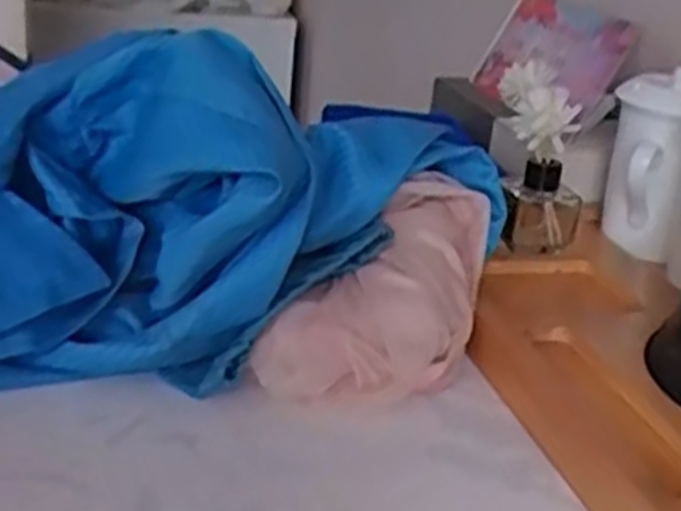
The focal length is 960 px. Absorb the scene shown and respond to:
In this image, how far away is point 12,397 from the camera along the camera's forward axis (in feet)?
1.542

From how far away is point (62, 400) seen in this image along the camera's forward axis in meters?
0.477

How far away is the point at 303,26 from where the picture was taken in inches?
78.60

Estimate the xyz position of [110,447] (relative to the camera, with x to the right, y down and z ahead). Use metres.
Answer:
(-0.103, 0.086, 0.437)

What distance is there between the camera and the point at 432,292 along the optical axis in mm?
494

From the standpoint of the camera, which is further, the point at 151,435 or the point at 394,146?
the point at 394,146

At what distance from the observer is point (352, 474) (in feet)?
1.417

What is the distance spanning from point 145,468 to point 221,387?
6.4cm

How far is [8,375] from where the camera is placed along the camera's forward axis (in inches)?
18.55

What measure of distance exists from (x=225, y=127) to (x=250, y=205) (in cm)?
4.6

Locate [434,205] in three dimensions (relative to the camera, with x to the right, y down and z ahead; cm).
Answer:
(5.5, -2.9, 55.9)

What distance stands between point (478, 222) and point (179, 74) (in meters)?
0.190

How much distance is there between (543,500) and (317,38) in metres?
1.728

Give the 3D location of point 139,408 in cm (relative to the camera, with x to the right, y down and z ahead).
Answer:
(-9.7, 7.4, 47.1)

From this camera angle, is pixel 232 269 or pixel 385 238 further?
pixel 385 238

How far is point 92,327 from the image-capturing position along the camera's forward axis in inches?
18.95

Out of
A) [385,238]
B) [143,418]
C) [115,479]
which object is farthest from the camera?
[385,238]

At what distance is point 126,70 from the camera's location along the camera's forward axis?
1.647 feet

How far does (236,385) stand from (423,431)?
95mm

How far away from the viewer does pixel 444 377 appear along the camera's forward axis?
0.503 metres

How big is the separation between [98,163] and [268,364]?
0.511 feet

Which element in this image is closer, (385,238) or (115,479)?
(115,479)

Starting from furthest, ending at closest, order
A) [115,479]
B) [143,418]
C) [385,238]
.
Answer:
[385,238], [143,418], [115,479]
